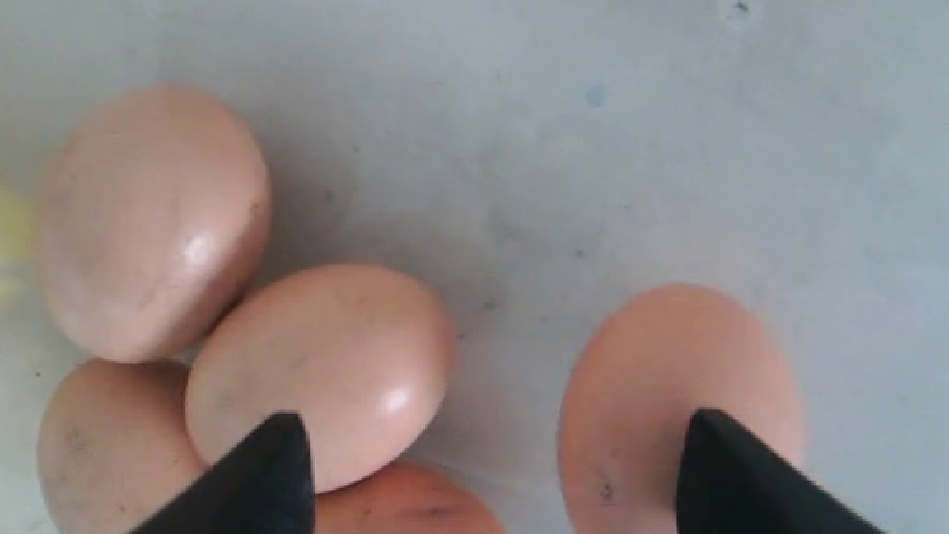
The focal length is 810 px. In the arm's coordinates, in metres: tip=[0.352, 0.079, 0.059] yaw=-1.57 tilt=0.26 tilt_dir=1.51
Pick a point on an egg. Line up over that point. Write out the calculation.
Egg: at (684, 348)
Going straight down, the gripper lands at: (566, 308)
Offset right in the picture ~ 0.026 m
Offset up in the picture ~ 0.012 m (measured in the arm's xy plane; from this camera angle, the point appears below the landing spot)
Picture right, in the arm's axes = (cos(yaw), sin(yaw)) = (cos(-1.57), sin(-1.57)) = (0.001, -1.000)
Picture up, in the arm's axes = (-sin(yaw), cos(yaw)) = (1.000, 0.001)
Move = offset right * picture right + offset up * picture up = 0.026 * (0.001, -1.000) + 0.012 * (1.000, 0.001) = (0.012, -0.026) m
Target = tip + move = (0.352, 0.079) + (0.012, -0.026) = (0.364, 0.053) m
Length of the move = sqrt(0.012**2 + (-0.026)**2) = 0.029 m
Lined up before the move (within 0.02 m)? 0.029 >= 0.02, so no
